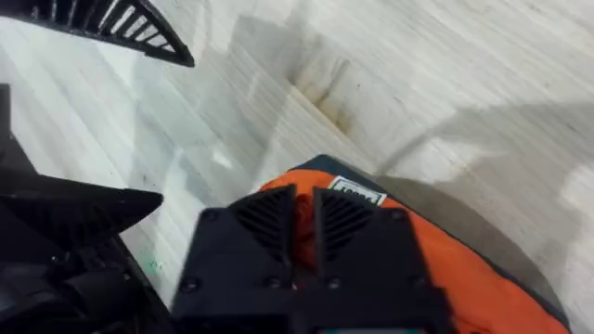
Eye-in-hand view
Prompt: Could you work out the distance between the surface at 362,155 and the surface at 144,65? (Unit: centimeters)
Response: Close to 26.9cm.

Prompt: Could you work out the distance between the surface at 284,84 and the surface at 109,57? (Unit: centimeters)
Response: Close to 24.8cm.

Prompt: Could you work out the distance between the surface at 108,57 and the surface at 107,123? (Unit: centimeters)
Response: Close to 8.0cm.

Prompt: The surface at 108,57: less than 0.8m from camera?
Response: yes

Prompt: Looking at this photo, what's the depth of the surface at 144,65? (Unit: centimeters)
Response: The camera is 37.9cm from the surface at 144,65.

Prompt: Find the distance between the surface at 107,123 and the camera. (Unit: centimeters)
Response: Somewhere near 41.5cm.

